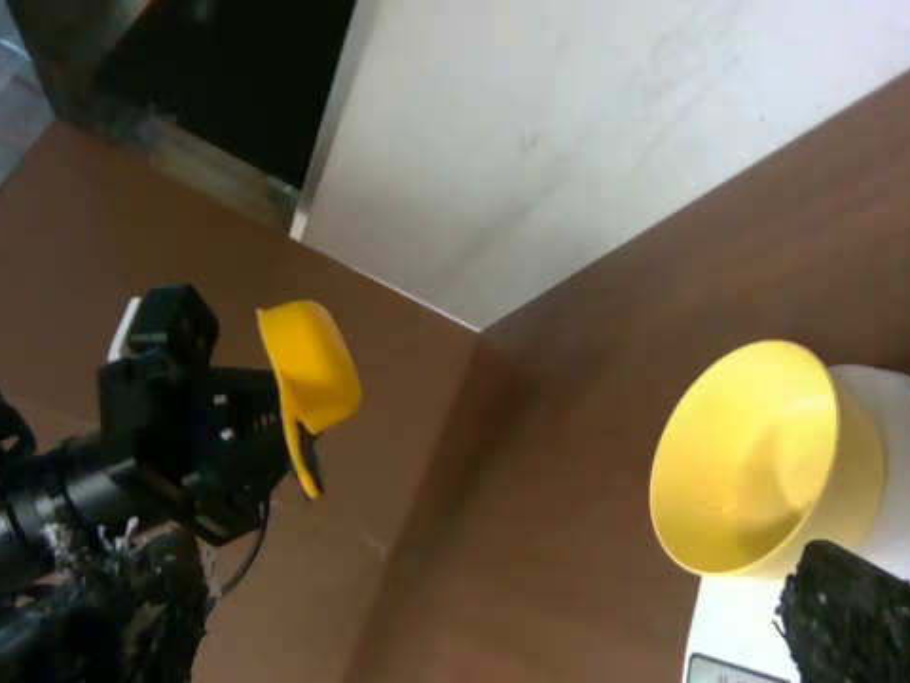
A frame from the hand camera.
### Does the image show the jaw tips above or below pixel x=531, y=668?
above

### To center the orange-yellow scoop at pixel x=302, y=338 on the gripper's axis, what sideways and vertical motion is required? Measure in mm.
left 93 millimetres, down 44 millimetres

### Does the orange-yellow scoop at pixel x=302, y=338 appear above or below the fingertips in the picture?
above

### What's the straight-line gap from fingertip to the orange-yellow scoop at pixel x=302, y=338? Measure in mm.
approx. 208 millimetres

